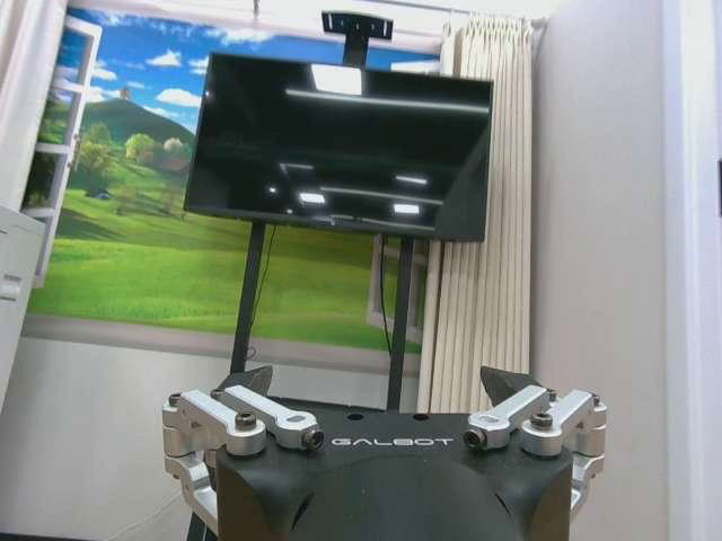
<question>How far off is the spot at pixel (196,167) from whoever took this picture (centimetres)? Roughly is fine. Write numbers in words.</question>
<answer>one hundred forty-one centimetres</answer>
<question>What distance is the spot at pixel (560,211) from the camera at (centimetres)? Roughly is fine. Write numbers in words.</question>
<answer>one hundred forty-five centimetres</answer>
<question>Need depth of the spot at pixel (99,486) from the camera. Report lengths in centimetres. Roughly is fine. Write numbers in words.</question>
<answer>one hundred forty-eight centimetres</answer>
<question>Given 100 centimetres, is the spot at pixel (376,306) nearer the camera than that?</question>
<answer>nope</answer>
<question>Compute the depth of the spot at pixel (279,274) in camera coordinates. Report lengths in centimetres. Roughly is fine. Write numbers in words.</question>
<answer>one hundred sixty-one centimetres</answer>
<question>Give the depth of the spot at pixel (29,34) relative to the camera. Report lengths in centimetres. Roughly is fine. Write numbers in words.</question>
<answer>one hundred fifty-eight centimetres</answer>
